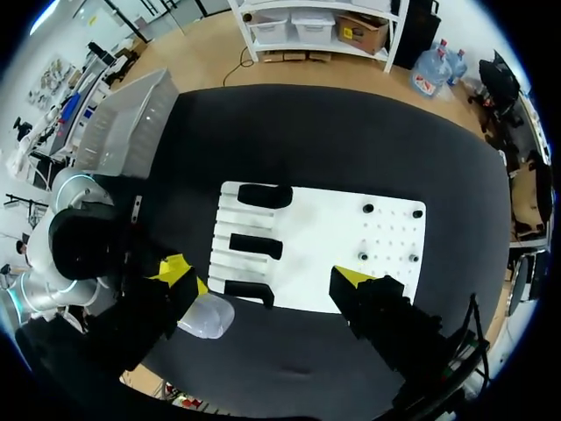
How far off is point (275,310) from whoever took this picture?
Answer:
Approximately 221 mm.
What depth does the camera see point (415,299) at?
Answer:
It's about 179 mm away.
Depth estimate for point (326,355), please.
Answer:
The depth is 193 mm.
